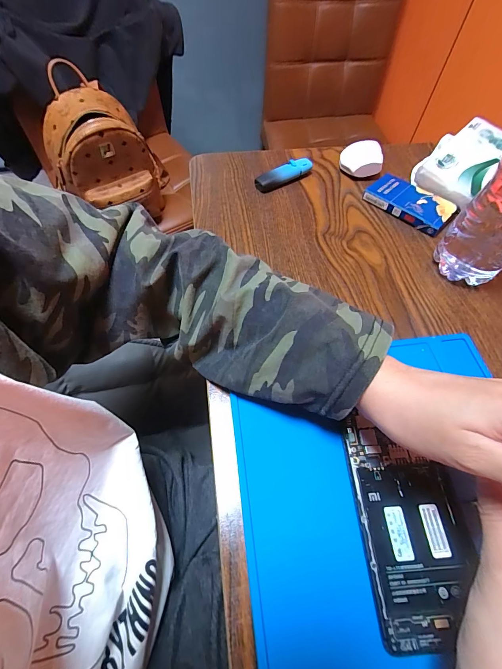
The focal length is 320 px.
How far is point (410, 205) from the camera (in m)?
0.38
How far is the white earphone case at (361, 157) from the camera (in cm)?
42.6
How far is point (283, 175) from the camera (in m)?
0.41
